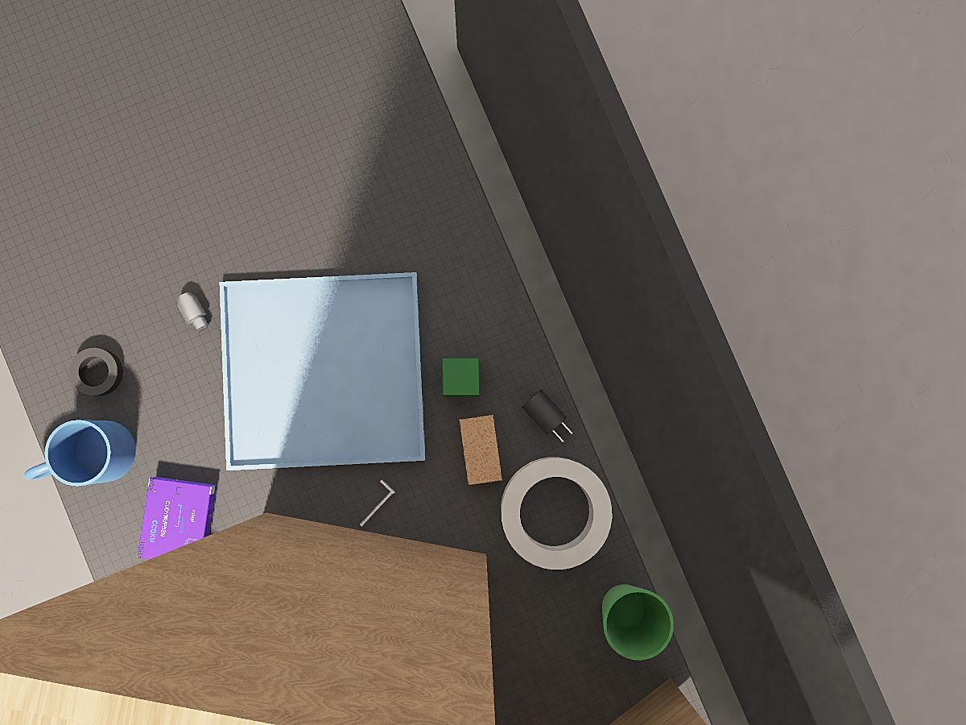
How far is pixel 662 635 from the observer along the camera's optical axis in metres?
1.104

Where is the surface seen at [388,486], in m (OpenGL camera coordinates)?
(-0.101, -0.132, -1.198)

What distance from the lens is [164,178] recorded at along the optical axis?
122.0 centimetres

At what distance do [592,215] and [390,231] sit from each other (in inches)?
12.47

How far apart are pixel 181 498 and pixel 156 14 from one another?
20.77 inches

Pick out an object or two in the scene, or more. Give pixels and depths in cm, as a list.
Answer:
- box (175, 515): 117.4 cm

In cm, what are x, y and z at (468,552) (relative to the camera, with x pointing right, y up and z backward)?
(-1.6, -20.0, -118.4)

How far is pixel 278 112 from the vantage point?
122.5cm

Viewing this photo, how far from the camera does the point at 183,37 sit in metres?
1.229

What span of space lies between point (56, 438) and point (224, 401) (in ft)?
0.561

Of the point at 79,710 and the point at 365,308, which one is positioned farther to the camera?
the point at 365,308

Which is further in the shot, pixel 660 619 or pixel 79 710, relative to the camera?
pixel 660 619

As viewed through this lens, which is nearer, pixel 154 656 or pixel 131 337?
pixel 154 656

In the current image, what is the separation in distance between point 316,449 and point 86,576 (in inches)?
40.46

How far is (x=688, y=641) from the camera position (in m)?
2.022

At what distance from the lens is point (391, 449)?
120.1 centimetres

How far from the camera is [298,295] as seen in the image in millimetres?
1210

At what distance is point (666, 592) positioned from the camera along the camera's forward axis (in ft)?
6.652
